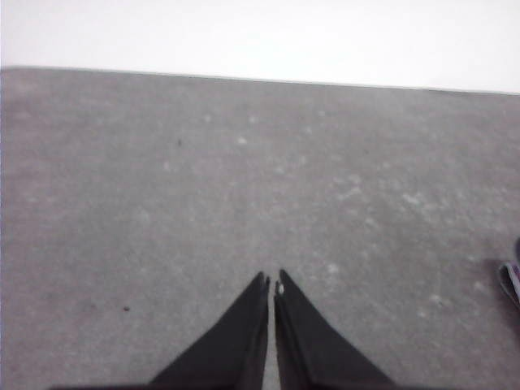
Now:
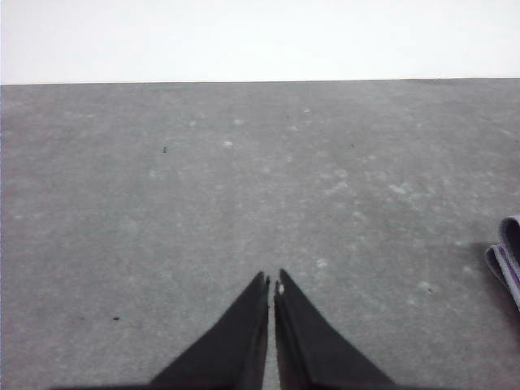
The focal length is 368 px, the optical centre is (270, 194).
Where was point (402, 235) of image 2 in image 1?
[414, 246]
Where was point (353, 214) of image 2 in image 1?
[365, 221]
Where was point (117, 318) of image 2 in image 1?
[128, 309]
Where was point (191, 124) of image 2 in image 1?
[206, 119]
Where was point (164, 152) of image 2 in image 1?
[179, 145]
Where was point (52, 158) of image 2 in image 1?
[67, 143]
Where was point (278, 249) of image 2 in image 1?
[290, 250]
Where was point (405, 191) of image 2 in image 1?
[418, 201]
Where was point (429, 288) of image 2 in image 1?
[440, 301]
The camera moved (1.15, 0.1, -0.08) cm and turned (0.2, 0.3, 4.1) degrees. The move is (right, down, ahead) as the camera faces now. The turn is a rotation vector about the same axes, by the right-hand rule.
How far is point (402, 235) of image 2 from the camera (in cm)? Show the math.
Same point in image 1: (414, 246)
Lens distortion: small
With the camera's turn undone = (414, 246) rotated by (-0.2, -0.3, -4.1) degrees = (415, 237)
Parallax in x = 415 - 402 = 13 px
Pixels from centre = 415 - 270 = 145 px
Depth = (focal length · move right - pixels from centre · move ahead) / parallax = (368 · 1.15 - 145 · (-0.08)) / 13 = (423.2 - (-11.6)) / 13 = 434.8 / 13 = 33.4 cm
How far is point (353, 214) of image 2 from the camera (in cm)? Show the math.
Same point in image 1: (365, 221)
Lens distortion: small
With the camera's turn undone = (365, 221) rotated by (-0.2, -0.3, -4.1) degrees = (365, 215)
Parallax in x = 365 - 353 = 12 px
Pixels from centre = 365 - 270 = 95 px
Depth = (focal length · move right - pixels from centre · move ahead) / parallax = (368 · 1.15 - 95 · (-0.08)) / 12 = (423.2 - (-7.6)) / 12 = 430.8 / 12 = 35.9 cm
